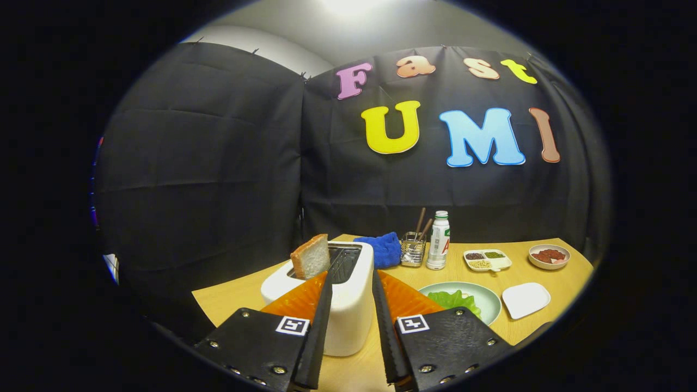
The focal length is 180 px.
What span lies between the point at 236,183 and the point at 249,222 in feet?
0.811

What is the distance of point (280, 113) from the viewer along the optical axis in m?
0.961

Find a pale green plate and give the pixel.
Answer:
(487, 305)

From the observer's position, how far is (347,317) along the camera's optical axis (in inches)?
5.54

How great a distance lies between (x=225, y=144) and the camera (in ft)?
2.189

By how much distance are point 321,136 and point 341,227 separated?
2.187 ft

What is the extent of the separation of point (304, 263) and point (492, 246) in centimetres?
73.5

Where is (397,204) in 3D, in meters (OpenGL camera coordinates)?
(0.202, -0.011, -0.827)

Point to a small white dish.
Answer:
[525,299]

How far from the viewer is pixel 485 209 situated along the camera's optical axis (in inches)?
23.56

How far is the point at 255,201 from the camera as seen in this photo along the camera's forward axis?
2.830 ft

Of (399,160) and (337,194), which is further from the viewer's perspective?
(337,194)

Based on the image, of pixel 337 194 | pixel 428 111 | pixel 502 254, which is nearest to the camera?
pixel 502 254

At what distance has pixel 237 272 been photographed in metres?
0.724

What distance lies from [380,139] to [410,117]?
8.05 inches

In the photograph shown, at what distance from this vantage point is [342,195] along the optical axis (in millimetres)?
997

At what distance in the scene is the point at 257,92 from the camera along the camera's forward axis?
0.761m

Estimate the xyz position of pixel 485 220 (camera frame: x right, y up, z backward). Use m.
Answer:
(0.551, -0.084, -0.602)

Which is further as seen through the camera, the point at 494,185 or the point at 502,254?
the point at 494,185
